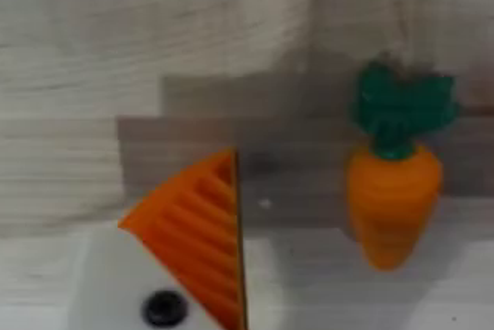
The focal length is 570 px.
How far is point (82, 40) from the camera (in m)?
0.175
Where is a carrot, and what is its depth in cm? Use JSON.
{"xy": [405, 106], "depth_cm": 17.1}
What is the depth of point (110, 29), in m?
0.173
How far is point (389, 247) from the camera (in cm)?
18.8
